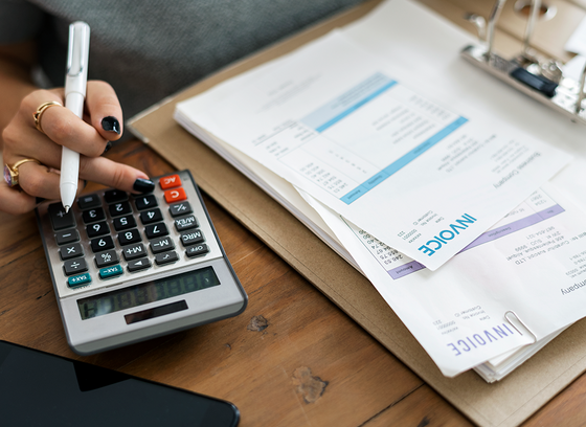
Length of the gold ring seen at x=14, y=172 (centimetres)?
2.4cm

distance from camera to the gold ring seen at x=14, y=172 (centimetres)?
46.9cm

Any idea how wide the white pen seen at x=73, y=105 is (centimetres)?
1.1cm

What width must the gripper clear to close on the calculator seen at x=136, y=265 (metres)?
0.109m

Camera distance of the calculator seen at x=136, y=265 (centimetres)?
43.9cm

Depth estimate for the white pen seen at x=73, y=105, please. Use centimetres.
47.4cm

